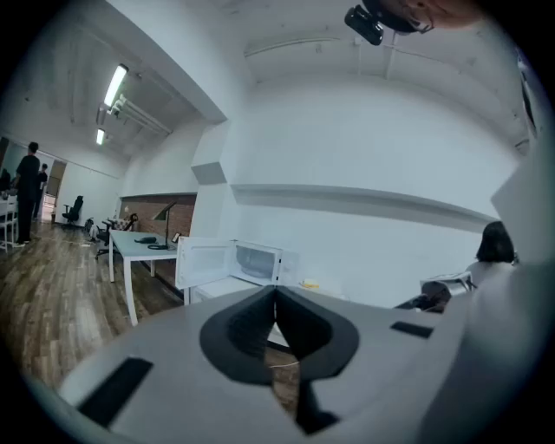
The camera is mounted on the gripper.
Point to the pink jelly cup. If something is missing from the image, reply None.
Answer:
None
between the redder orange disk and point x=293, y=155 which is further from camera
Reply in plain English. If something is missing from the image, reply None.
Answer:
None
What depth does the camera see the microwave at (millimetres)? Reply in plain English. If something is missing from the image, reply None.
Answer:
Close to 844 millimetres.
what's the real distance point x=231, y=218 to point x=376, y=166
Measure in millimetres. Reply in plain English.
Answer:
I'd say 1289 millimetres.
